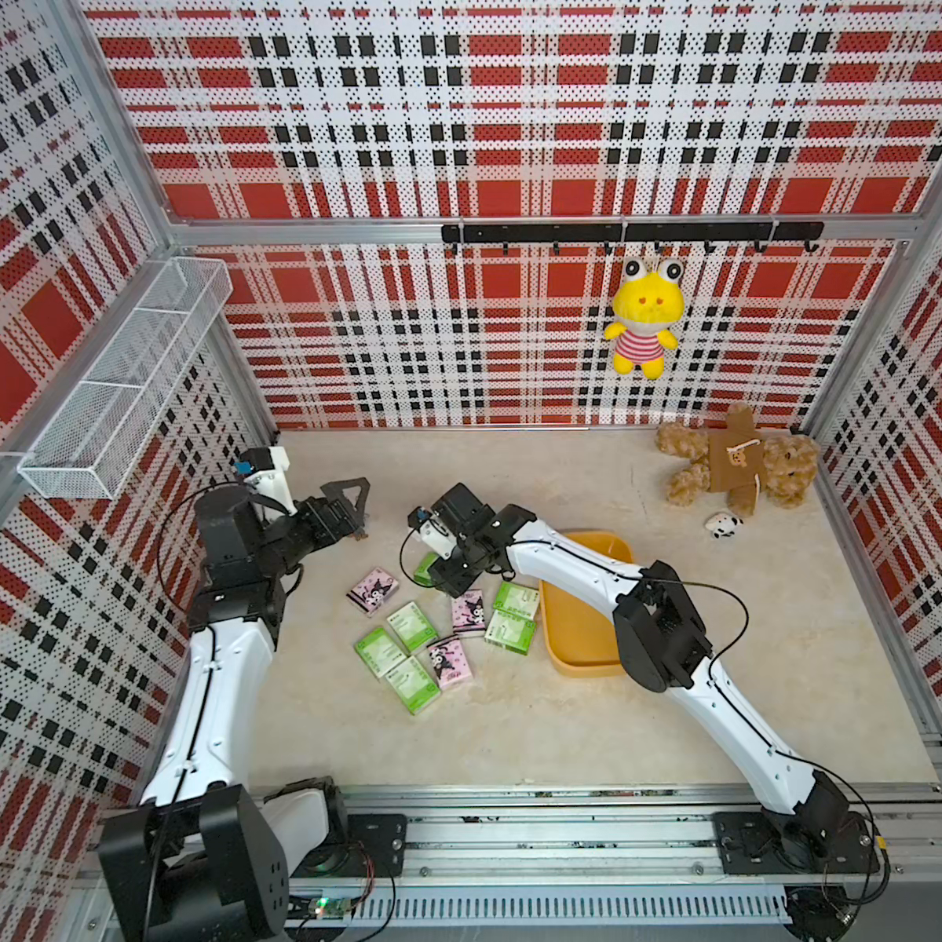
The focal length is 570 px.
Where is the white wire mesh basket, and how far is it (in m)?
(89, 450), 0.696 m
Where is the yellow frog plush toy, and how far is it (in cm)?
(648, 304), 93.6 cm
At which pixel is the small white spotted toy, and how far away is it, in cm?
(720, 525), 106.1 cm
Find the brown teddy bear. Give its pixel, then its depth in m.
(735, 459), 1.087 m
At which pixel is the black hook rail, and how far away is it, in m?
(757, 232), 0.899 m
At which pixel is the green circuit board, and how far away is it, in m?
(324, 907), 0.702 m
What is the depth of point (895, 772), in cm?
82.6
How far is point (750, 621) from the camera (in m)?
0.621
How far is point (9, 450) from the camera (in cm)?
62.6
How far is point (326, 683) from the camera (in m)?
0.902
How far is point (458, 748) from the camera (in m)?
0.835
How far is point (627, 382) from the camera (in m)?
1.221
